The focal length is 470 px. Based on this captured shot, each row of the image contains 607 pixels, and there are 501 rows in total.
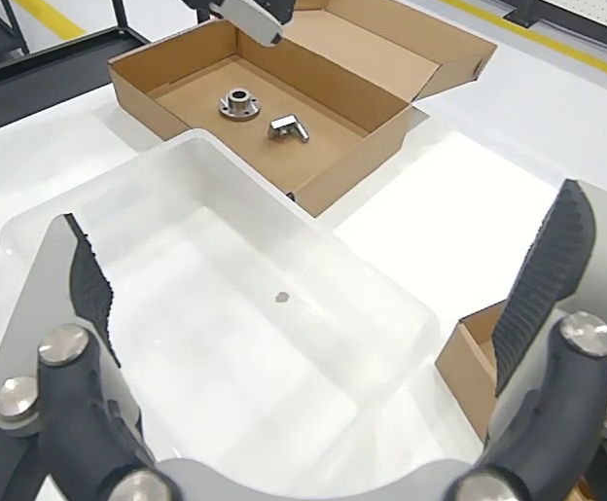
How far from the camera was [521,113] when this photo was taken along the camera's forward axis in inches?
58.60

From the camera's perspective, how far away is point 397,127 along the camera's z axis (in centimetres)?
52.2

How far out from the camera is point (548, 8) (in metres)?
1.678

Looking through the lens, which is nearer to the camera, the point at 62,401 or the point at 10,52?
the point at 62,401

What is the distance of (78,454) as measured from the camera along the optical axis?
0.072 m

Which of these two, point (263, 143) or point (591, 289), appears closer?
point (591, 289)

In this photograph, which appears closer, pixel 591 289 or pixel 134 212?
pixel 591 289

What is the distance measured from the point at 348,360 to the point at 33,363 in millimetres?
340

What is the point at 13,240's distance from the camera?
1.280 ft

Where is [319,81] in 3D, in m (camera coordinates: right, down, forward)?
(0.017, -0.225, 0.605)

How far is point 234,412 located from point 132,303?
130 millimetres

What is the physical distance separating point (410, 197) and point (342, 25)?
0.382 meters

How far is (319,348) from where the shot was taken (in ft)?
1.356

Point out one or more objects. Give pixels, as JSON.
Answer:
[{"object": "clear tray", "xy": [232, 354]}]

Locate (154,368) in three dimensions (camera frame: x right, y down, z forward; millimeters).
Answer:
(-119, 92, 402)

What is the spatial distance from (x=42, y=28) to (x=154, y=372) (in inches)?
76.07

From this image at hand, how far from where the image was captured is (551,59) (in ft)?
5.484

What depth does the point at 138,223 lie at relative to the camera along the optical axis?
47.3cm
